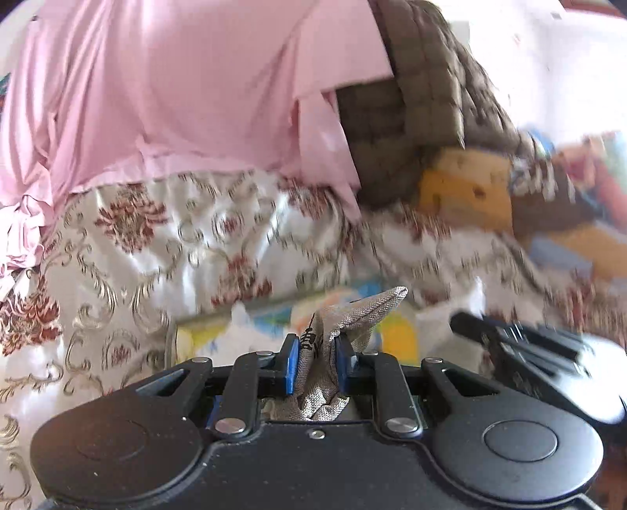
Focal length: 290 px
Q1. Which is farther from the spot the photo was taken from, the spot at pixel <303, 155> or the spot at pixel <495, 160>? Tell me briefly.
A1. I'd go with the spot at pixel <303, 155>.

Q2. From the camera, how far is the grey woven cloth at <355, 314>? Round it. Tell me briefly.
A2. About 15 cm from the camera.

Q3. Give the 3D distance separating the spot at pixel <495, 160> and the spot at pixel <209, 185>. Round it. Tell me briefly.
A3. Close to 61 cm.

